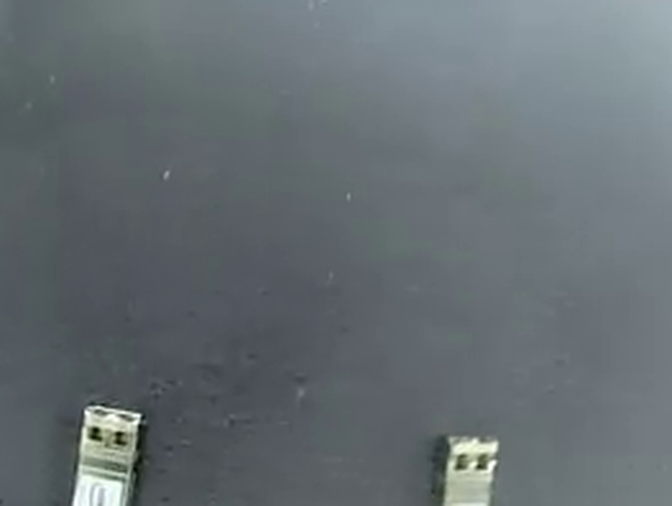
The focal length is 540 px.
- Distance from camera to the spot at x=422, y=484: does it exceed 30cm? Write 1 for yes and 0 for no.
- 0
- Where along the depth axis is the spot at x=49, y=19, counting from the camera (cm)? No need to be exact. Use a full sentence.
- Along the camera's viewing axis, the spot at x=49, y=19 is 16cm out.
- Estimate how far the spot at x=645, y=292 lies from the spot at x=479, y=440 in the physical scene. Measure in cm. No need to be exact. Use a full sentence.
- Measured in 3D, the distance from the spot at x=479, y=440 to the spot at x=645, y=292 is 9cm.
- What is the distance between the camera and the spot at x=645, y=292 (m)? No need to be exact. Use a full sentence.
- The camera is separated from the spot at x=645, y=292 by 0.17m.
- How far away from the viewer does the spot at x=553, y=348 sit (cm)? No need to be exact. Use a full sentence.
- The distance between the lens and the spot at x=553, y=348 is 16cm.
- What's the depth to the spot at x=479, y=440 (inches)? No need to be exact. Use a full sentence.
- The camera is separated from the spot at x=479, y=440 by 5in.
